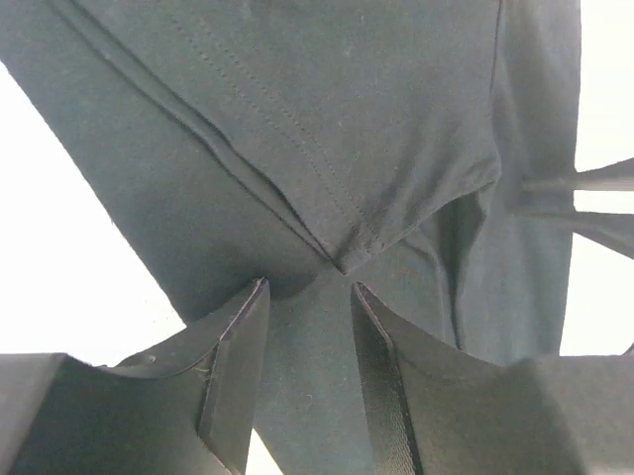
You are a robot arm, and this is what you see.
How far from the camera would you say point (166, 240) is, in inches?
5 inches
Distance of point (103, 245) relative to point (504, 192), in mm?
210 millimetres
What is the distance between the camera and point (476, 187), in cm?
20 centimetres
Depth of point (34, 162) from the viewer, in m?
0.10 metres
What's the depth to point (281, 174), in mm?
139 millimetres
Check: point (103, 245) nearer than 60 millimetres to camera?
No
